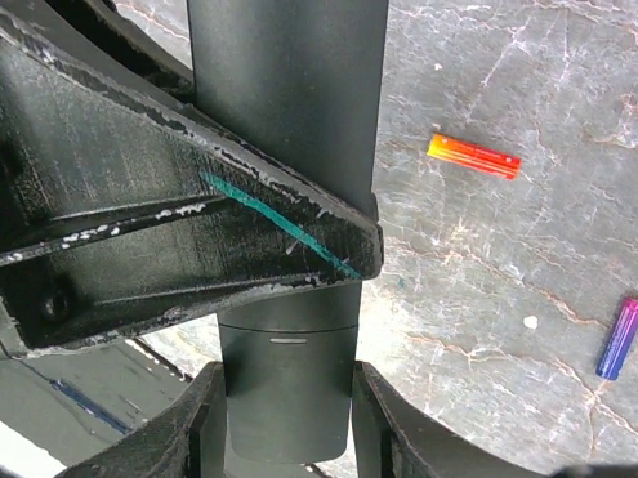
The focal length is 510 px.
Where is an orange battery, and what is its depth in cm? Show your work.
Position in the image: (447, 148)
Edge pixels: (429, 144), (519, 169)
Apparent size = sqrt((519 - 429)^2 + (169 - 144)^2) = 93 px
Real size: about 4.3 cm
Depth = focal length * real size / apparent size = 510 * 4.3 / 93 = 23.6 cm
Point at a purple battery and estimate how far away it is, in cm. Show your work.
Position in the image: (633, 308)
Edge pixels: (605, 379), (636, 301)
Apparent size = sqrt((636 - 605)^2 + (379 - 301)^2) = 84 px
Real size: about 4.2 cm
Depth = focal length * real size / apparent size = 510 * 4.2 / 84 = 25.5 cm
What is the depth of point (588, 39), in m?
0.219
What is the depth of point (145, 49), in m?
0.111
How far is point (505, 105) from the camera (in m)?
0.233
